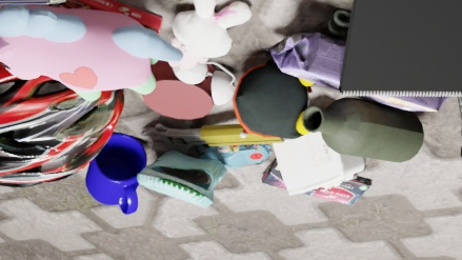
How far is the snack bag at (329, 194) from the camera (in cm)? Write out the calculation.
Endpoints: (262, 174), (365, 193)
Physical size ≈ 15.9 cm
Apparent size = √((365 - 262)² + (193 - 174)²) = 105 px
Focal length ≈ 970 px
Distance = focal length × physical size / apparent size = 970 × 15.9 / 105 = 146.9 cm
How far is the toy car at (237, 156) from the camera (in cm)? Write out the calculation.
Endpoints: (202, 156), (272, 152)
Physical size ≈ 10.2 cm
Apparent size = √((272 - 202)² + (156 - 152)²) = 70 px
Distance = focal length × physical size / apparent size = 970 × 10.2 / 70 = 141.3 cm
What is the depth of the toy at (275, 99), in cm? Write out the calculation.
Endpoints: (270, 60), (270, 138)
Physical size ≈ 9.8 cm
Apparent size = 138 - 60 = 78 px
Distance = focal length × physical size / apparent size = 970 × 9.8 / 78 = 121.9 cm
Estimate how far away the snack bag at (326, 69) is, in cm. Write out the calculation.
Endpoints: (277, 43), (441, 106)
Physical size ≈ 20.6 cm
Apparent size = √((441 - 277)² + (106 - 43)²) = 176 px
Distance = focal length × physical size / apparent size = 970 × 20.6 / 176 = 113.5 cm
